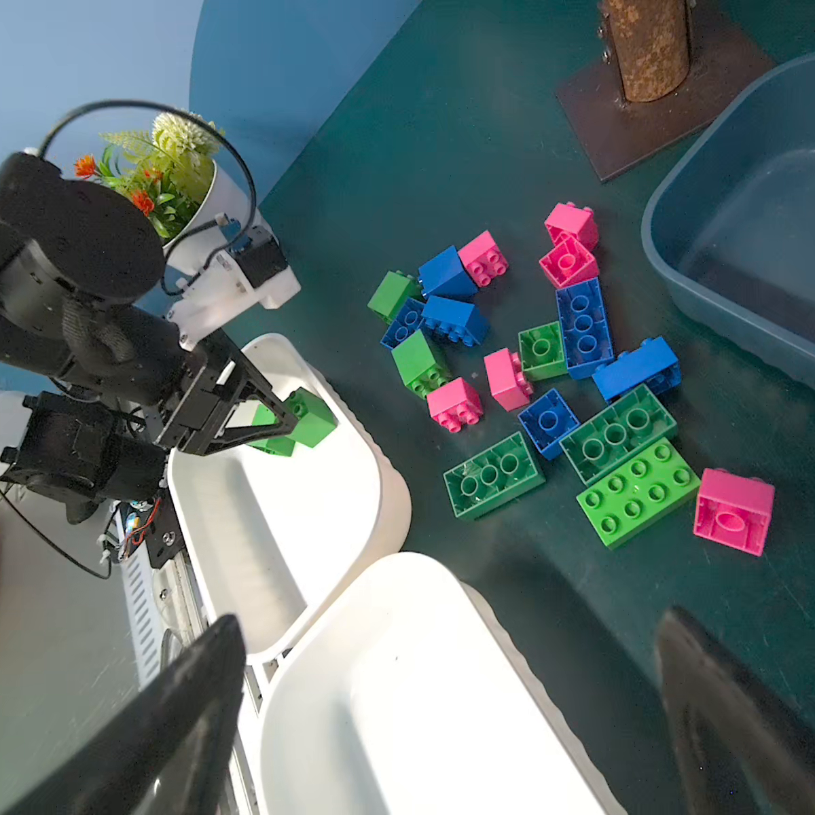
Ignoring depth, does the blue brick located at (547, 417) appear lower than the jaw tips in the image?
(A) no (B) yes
A
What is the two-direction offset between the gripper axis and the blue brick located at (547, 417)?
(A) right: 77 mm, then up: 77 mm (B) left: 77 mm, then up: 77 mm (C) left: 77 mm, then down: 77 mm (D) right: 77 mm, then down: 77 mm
D
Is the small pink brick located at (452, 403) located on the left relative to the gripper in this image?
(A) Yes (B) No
B
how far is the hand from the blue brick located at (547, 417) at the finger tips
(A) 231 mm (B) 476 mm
A
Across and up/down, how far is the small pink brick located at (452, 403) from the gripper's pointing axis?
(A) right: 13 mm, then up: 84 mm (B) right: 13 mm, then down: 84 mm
B
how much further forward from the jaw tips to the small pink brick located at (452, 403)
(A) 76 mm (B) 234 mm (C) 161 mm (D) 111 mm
B
